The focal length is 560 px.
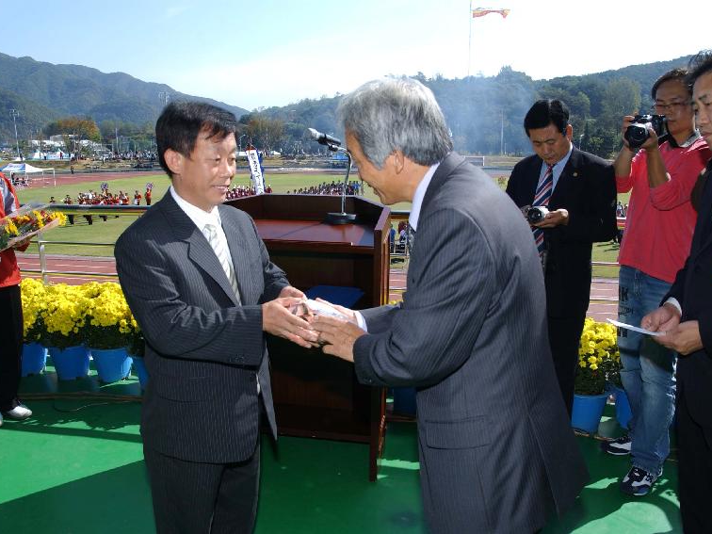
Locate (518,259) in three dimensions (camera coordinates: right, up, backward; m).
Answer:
(0.38, 0.02, -1.30)

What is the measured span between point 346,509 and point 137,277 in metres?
1.71

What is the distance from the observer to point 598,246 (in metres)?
21.4

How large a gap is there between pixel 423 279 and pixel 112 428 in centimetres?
303

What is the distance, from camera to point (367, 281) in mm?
3292

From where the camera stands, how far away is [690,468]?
2.00m

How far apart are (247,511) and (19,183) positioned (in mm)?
60455

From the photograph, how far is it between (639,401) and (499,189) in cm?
233

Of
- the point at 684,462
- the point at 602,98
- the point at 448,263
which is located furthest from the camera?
the point at 602,98

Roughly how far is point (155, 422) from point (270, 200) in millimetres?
2019

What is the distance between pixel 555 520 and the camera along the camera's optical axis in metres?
2.65

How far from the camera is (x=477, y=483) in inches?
53.9

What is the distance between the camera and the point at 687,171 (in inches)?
106

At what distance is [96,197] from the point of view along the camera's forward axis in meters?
32.3

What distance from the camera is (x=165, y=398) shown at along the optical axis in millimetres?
1838

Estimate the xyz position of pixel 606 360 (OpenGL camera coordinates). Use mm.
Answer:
(1576, -585, -3495)

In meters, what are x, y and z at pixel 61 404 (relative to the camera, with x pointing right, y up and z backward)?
(-2.03, -0.95, -3.92)

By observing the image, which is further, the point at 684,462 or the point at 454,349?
the point at 684,462

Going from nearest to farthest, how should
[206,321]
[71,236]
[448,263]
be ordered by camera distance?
1. [448,263]
2. [206,321]
3. [71,236]

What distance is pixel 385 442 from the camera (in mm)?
3411

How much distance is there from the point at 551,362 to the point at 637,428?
1842 mm

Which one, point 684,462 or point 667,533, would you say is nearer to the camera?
point 684,462

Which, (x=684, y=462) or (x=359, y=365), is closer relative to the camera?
(x=359, y=365)
